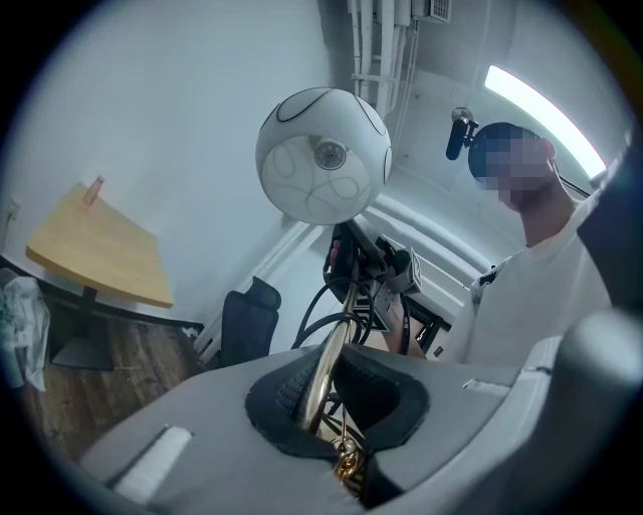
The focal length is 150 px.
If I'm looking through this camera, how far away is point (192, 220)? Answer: 466 millimetres
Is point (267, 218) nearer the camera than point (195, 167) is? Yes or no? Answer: No
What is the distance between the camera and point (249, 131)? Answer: 410 millimetres
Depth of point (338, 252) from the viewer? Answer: 226 millimetres
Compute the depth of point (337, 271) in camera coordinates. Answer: 227 millimetres
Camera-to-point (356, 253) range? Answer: 221 millimetres
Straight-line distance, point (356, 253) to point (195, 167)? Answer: 587 millimetres
